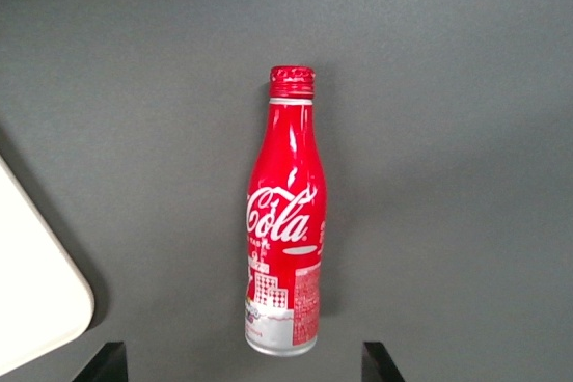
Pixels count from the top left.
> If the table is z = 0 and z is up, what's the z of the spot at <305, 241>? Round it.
It's 0.05 metres up.
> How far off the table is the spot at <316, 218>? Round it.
Its height is 0.05 metres.
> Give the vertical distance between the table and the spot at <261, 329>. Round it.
Its height is 0.05 metres.
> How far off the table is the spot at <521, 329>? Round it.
It's 0.00 metres up.
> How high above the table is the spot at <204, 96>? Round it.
It's 0.00 metres up.
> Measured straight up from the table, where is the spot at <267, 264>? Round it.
Its height is 0.05 metres.
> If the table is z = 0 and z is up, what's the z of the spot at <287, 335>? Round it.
Its height is 0.05 metres.
